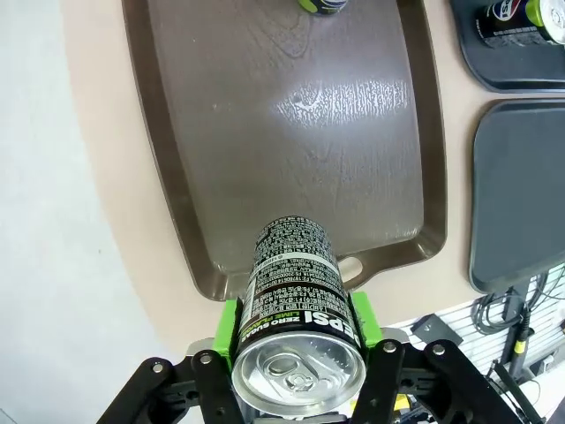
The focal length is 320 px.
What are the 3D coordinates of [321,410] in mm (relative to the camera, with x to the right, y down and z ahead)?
(15, 74, 107)

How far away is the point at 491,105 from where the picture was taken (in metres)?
0.303

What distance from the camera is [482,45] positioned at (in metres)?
0.276

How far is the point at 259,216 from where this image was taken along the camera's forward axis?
335 millimetres

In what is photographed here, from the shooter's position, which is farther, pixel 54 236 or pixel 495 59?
pixel 54 236

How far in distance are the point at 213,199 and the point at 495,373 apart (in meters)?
0.723

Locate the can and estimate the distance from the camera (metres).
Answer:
[296,291], 0.118 metres

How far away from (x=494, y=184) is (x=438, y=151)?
0.109m

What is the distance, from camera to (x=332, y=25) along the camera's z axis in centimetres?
27.0

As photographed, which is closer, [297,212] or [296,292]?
[296,292]

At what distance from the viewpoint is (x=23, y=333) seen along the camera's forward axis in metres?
0.406

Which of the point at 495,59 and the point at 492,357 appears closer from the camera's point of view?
the point at 495,59

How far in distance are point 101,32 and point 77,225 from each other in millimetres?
226

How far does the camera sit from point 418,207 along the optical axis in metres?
0.341

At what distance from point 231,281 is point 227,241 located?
4.9 cm

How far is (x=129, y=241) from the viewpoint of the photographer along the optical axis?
0.343 meters

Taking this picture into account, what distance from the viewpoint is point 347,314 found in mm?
119

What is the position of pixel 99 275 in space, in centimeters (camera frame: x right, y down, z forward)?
(-23.4, 7.5, 36.0)
